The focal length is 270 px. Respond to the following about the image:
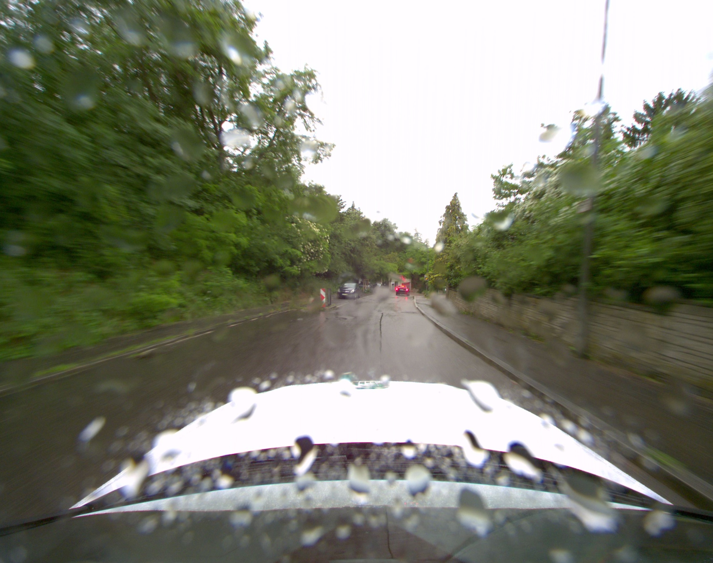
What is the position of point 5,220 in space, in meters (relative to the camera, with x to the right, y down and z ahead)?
(-9.38, -1.54, 7.03)

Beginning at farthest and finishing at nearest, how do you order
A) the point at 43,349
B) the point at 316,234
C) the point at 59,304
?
the point at 316,234 → the point at 59,304 → the point at 43,349

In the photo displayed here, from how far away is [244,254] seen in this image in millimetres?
13773

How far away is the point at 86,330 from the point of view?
19.0 feet

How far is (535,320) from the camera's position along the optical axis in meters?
6.81

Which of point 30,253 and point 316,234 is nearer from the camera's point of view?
point 30,253

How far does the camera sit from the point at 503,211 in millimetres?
11341

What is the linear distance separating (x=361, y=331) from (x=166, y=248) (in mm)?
7424

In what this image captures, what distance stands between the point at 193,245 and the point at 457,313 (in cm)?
1335

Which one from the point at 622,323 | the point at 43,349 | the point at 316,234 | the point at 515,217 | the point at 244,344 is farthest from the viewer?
the point at 316,234

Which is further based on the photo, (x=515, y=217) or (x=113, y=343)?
(x=515, y=217)

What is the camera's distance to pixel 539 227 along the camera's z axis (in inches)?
273

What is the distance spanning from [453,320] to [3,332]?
11.2 meters

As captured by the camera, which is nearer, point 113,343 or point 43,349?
point 43,349

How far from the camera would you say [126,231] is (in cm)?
906

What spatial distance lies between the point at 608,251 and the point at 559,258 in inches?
37.2

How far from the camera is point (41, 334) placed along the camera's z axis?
508cm

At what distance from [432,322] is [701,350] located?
7.32m

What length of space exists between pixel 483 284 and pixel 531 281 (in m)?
3.01

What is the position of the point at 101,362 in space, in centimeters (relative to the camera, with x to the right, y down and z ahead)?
(-466, 146, 478)

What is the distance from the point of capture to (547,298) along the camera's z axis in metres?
6.37

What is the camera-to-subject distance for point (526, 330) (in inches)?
283

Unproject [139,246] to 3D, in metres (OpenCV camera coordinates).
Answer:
(-8.43, -1.25, 10.15)
